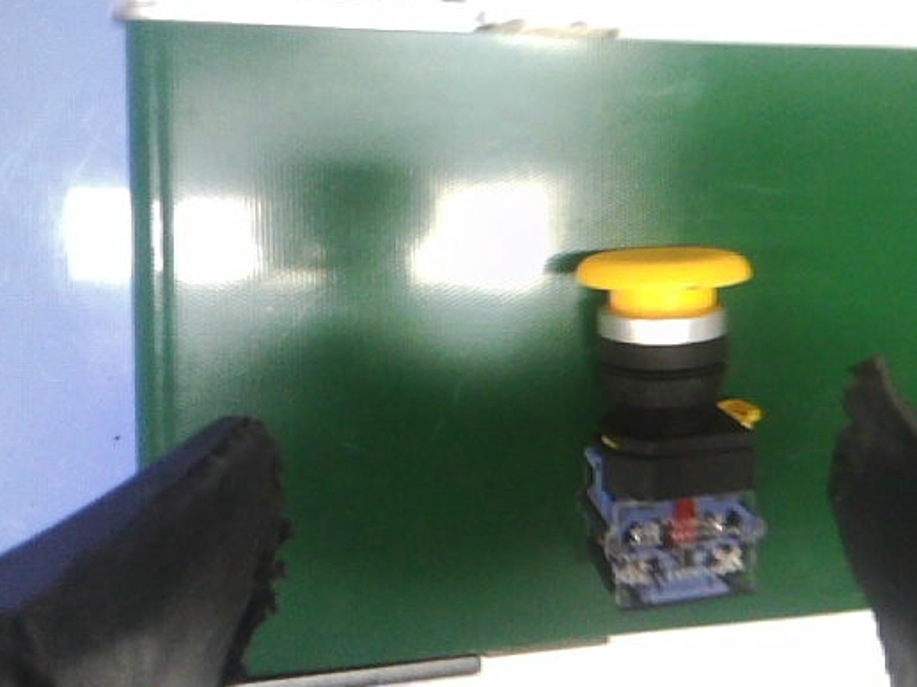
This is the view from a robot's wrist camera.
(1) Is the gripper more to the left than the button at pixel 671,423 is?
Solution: Yep.
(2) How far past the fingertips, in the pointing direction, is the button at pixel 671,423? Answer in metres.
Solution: 0.068 m.
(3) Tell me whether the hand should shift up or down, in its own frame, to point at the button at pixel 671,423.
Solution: Down.
